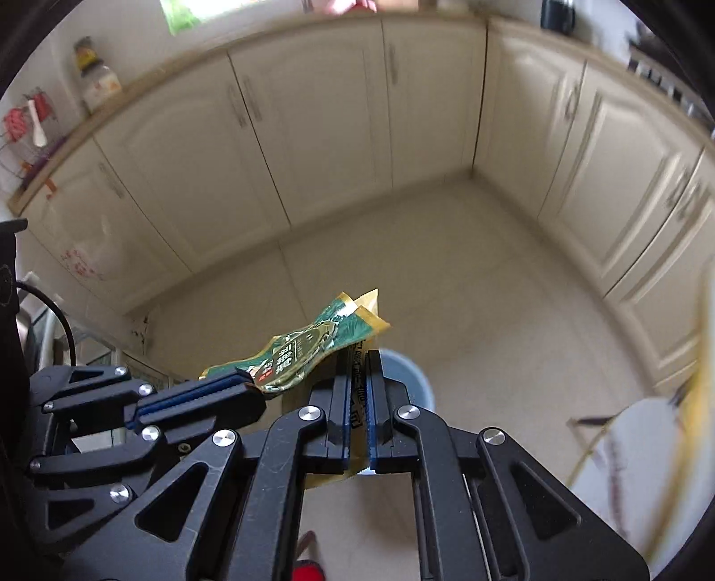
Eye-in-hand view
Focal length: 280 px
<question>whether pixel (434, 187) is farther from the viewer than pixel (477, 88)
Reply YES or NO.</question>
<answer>YES</answer>
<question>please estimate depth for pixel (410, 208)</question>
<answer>roughly 42.5 in</answer>
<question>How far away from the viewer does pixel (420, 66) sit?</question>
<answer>roughly 25.7 in</answer>
